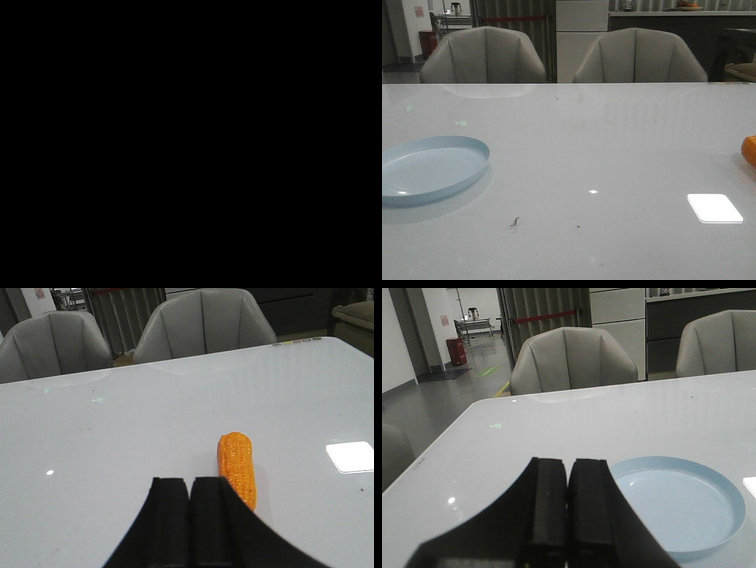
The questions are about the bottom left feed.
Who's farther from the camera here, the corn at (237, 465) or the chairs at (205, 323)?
chairs

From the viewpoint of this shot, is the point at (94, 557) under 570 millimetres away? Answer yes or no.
Yes.

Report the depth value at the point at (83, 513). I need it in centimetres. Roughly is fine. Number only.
36

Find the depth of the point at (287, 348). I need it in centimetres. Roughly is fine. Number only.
79

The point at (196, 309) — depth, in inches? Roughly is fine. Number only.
41

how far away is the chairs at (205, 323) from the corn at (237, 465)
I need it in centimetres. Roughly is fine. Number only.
80

